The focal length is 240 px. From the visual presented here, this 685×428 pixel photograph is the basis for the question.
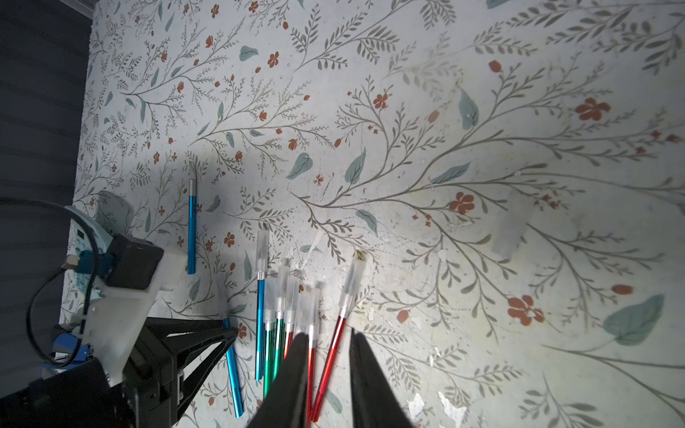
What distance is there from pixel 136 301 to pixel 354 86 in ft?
0.795

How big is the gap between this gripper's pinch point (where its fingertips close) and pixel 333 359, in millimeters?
134

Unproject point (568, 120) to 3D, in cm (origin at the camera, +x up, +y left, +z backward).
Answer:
(5.4, -15.4, -15.5)

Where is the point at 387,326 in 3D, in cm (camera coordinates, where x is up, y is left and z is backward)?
(-8.9, -4.6, -19.6)

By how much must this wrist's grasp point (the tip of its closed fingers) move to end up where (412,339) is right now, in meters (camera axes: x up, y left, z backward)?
(-0.044, -0.063, -0.092)

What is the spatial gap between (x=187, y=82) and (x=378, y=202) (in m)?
0.325

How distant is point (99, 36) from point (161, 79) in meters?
0.277

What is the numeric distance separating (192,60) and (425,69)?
1.059ft

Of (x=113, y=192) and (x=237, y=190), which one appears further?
(x=113, y=192)

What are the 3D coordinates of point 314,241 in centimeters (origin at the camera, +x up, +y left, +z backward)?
(-2.9, 1.6, -23.3)

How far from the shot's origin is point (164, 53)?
377 millimetres

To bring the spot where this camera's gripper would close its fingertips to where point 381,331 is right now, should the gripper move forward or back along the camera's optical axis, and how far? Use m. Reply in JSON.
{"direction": "forward", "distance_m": 0.103}

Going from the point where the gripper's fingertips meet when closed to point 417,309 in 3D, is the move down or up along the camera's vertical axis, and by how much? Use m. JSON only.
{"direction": "down", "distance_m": 0.022}

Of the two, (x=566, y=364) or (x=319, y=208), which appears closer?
(x=566, y=364)

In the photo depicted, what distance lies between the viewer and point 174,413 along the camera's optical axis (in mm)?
193

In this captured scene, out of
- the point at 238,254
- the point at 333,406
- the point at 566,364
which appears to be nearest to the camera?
the point at 566,364

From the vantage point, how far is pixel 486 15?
0.181m

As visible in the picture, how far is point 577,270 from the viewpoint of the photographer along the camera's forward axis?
14.8 centimetres

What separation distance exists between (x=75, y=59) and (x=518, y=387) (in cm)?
86.5

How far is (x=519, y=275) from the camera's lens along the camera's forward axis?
160 mm

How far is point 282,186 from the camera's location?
0.255 meters

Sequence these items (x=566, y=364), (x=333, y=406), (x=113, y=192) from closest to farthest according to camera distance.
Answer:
(x=566, y=364) < (x=333, y=406) < (x=113, y=192)

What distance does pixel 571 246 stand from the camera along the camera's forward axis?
5.91 inches

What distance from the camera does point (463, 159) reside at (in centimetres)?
18.1

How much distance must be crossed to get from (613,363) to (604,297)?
0.035m

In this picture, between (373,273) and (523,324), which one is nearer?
(523,324)

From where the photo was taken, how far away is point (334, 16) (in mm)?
241
